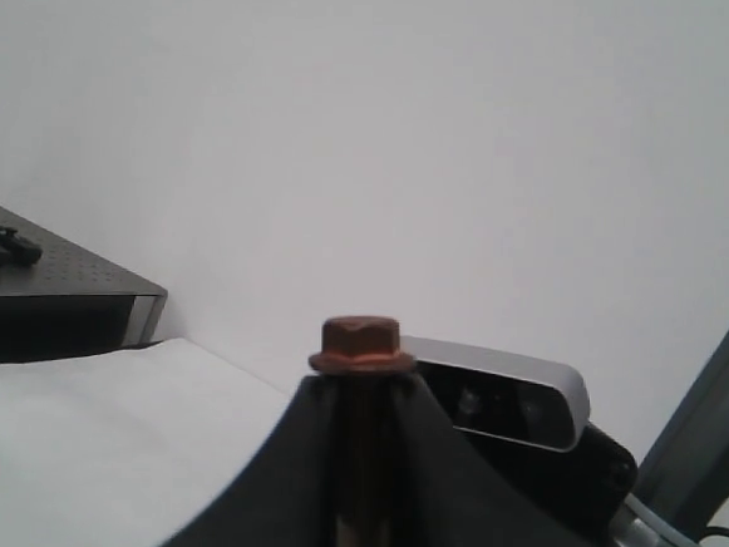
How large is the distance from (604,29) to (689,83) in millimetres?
109

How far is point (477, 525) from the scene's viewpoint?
0.071 meters

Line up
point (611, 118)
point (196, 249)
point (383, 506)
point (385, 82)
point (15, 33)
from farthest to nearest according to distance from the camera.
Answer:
point (15, 33), point (196, 249), point (385, 82), point (611, 118), point (383, 506)

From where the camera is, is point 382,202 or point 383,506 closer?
point 383,506

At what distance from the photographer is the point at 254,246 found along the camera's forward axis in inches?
33.24

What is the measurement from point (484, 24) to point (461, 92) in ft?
0.273

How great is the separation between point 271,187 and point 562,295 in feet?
1.305

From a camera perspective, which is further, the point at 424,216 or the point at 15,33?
the point at 15,33

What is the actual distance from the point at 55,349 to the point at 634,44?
29.39 inches

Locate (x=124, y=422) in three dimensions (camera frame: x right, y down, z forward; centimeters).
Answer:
(-22.6, 14.0, 58.9)

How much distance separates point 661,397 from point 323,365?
2.211 feet

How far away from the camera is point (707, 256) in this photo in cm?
66.9

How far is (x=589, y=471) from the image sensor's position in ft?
0.783

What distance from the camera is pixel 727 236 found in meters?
0.663

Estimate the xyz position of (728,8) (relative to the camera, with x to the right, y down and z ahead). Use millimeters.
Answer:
(385, -281, 659)

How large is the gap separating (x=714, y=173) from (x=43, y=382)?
2.345ft

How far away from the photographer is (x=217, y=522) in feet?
0.233

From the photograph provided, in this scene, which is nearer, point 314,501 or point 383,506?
point 314,501

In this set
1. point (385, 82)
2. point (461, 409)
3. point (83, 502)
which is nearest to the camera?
point (461, 409)

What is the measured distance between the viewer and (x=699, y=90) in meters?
0.669

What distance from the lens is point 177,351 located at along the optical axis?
823mm

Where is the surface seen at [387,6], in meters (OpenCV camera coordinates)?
(0.029, -0.338, 0.778)

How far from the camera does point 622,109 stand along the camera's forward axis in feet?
2.276
